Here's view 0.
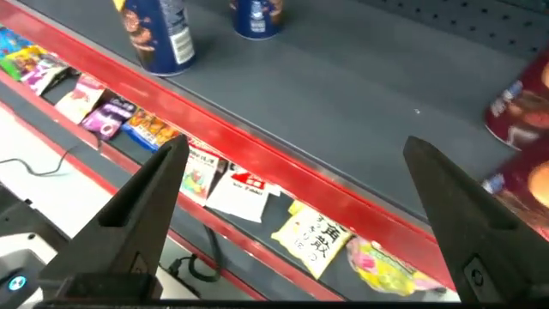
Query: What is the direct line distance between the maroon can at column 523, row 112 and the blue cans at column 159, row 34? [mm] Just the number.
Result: 348
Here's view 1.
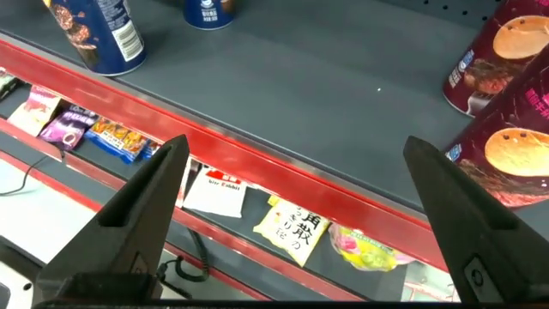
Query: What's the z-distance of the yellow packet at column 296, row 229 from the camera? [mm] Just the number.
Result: 611
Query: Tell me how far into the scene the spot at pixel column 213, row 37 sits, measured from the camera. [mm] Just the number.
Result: 339
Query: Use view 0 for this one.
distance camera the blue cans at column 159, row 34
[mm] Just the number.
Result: 268
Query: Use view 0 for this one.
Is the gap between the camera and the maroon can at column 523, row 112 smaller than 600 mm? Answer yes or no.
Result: Yes
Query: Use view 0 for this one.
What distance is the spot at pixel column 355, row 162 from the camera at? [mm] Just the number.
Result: 265
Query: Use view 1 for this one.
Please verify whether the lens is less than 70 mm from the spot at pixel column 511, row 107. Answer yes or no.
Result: No
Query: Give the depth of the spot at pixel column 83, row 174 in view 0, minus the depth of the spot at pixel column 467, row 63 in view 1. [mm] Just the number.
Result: 952
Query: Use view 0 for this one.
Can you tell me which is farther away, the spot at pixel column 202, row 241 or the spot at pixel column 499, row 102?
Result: spot at pixel column 202, row 241
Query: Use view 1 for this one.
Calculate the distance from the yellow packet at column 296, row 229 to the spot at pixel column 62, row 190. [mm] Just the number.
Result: 1015
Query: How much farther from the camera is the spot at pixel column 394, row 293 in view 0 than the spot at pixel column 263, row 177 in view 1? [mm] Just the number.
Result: 309
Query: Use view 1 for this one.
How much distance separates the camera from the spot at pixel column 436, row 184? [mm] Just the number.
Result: 102
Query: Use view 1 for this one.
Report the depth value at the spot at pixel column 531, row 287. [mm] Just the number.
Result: 64
